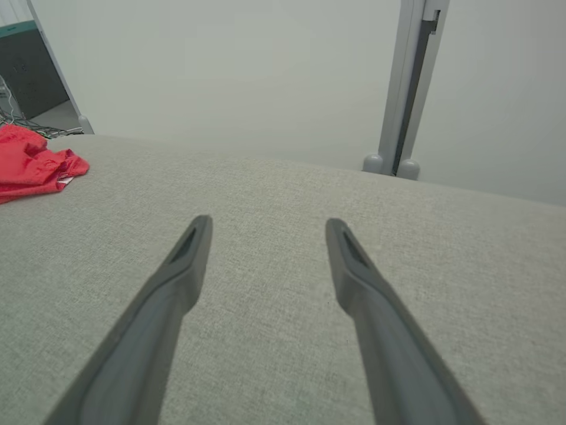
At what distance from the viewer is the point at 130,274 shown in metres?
0.23

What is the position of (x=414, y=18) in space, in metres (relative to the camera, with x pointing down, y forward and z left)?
(-0.308, 0.452, -0.209)

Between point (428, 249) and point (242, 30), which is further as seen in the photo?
point (242, 30)

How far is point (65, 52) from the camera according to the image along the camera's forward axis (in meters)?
0.80

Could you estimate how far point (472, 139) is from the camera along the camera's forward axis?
0.52m

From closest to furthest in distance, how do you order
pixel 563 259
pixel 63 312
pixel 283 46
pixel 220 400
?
pixel 220 400 → pixel 63 312 → pixel 563 259 → pixel 283 46

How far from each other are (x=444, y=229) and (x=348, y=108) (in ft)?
1.27

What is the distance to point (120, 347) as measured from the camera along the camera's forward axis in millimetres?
58

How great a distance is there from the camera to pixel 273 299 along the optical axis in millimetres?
202

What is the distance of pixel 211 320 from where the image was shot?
0.628ft

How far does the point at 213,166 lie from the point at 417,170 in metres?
0.42

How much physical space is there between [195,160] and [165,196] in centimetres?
10.3

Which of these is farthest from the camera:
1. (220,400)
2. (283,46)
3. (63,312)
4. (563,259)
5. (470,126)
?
(283,46)

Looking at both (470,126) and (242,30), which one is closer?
(470,126)

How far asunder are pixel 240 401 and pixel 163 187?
25.0 centimetres

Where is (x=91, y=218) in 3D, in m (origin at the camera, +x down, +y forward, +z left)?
(0.006, 0.287, 0.200)

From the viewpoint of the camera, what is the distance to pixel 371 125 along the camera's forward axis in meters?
0.58

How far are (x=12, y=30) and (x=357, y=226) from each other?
2.34 m

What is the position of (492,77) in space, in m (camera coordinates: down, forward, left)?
(-0.213, 0.453, -0.329)

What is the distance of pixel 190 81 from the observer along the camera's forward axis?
68.6 cm

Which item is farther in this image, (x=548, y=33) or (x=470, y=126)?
(x=470, y=126)

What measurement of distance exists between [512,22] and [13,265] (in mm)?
675

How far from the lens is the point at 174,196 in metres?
0.31
